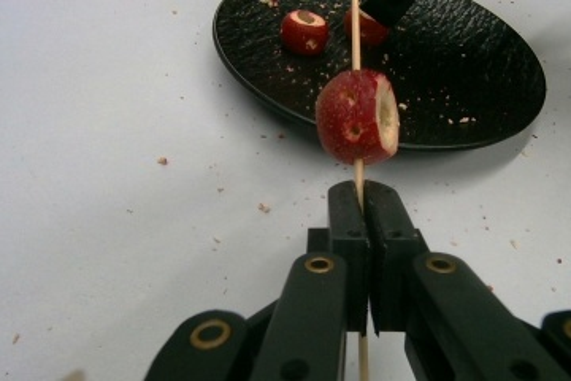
Which direction, right or left, gets the red cored fruit at (x=357, y=110) over to the dark round plate at (x=460, y=65)?
right

Seen from the camera, does the dark round plate at (x=460, y=65) have to move closer or farther to get over to the red cored fruit at (x=357, y=110)?
closer

Considering only width, is the red cored fruit at (x=357, y=110) too wide to pass between fingers opened to 0.96 cm? Reply YES or NO.
YES

